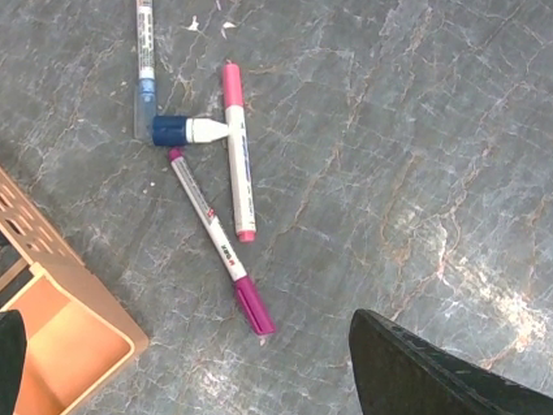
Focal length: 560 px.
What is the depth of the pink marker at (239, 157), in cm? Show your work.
Actual size ~ 12.4 cm
Edge pixels: (230, 62), (247, 241)
Size in pixels = sqrt((247 - 230)**2 + (241 - 62)**2) = 180 px
Distance = focal length * actual size / size in pixels = 560 * 12.4 / 180 = 38.6 cm
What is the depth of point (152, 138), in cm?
39.1
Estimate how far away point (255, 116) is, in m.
0.39
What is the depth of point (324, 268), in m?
0.38
